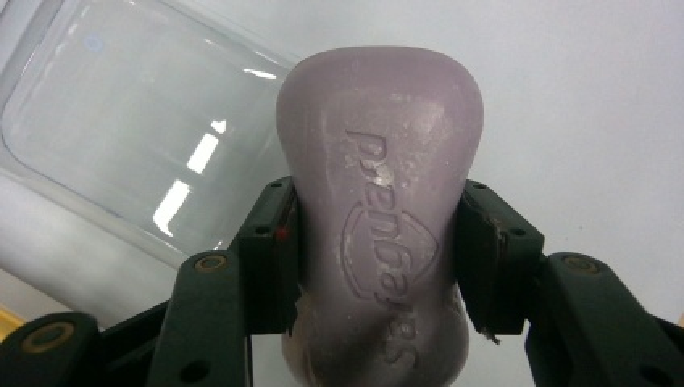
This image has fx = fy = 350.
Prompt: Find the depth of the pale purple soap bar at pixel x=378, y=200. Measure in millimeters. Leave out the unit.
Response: 79

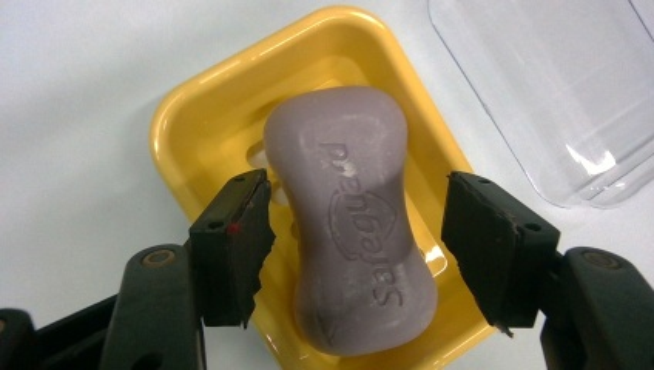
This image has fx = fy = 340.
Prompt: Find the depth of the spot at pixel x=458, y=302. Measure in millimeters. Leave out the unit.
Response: 132

